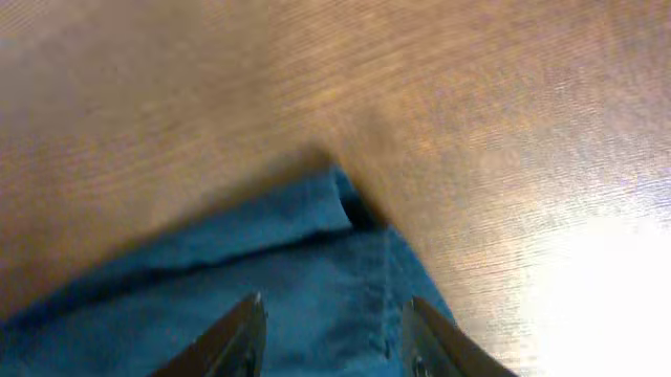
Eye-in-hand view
- How far from the camera would you say the navy trousers at 304,283 is? Give it in cm. No need to be exact. Number only.
= 18
- Does the navy trousers at 304,283 lie left or right of the jaws?
= left
